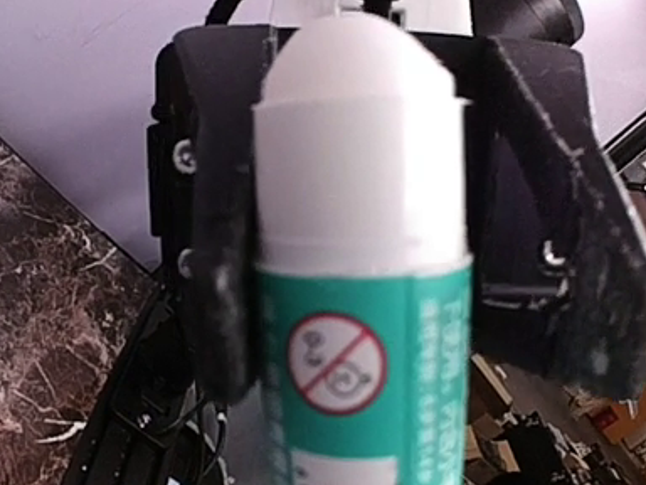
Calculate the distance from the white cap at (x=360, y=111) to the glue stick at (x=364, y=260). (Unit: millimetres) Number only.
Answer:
13
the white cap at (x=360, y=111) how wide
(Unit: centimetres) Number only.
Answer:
2.0
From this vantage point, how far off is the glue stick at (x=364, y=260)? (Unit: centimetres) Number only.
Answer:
5.1
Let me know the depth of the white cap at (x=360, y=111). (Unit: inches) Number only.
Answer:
1.9
